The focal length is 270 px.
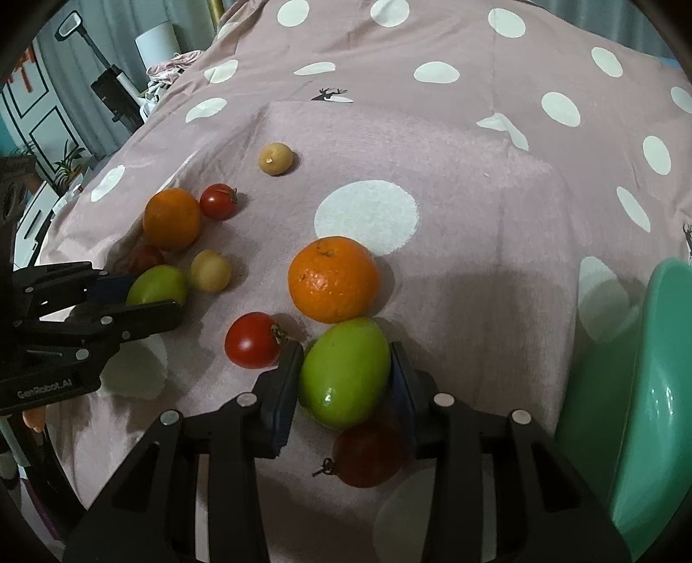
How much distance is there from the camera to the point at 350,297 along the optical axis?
0.374 feet

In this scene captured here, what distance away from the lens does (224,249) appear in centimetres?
17.0

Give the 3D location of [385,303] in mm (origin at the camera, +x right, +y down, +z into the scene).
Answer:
(20, 11, 140)

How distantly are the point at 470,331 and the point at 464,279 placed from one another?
30 mm

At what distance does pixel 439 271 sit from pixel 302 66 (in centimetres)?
45.2

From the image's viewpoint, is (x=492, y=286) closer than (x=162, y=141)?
Yes

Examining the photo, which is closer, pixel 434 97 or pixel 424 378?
pixel 424 378

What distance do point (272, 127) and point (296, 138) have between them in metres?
0.03

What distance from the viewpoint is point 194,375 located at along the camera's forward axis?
0.13 meters

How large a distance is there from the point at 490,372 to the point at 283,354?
90 millimetres

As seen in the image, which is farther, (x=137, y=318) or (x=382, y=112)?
(x=382, y=112)

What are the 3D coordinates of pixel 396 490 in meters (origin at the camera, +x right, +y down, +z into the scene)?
(0.022, 0.091, 0.089)

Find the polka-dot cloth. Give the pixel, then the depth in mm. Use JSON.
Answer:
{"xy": [476, 208], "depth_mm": 159}

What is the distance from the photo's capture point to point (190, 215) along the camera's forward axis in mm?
155

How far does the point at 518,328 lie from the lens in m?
0.10

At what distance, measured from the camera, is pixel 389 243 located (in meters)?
0.16

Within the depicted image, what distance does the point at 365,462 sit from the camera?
3.28 inches

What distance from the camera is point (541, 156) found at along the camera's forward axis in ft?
0.64
